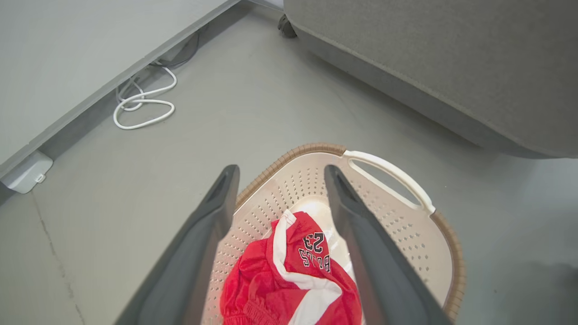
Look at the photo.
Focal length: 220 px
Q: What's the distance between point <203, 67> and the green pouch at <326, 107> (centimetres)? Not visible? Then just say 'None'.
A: None
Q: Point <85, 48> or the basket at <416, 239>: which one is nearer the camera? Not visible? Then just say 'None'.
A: The basket at <416, 239>
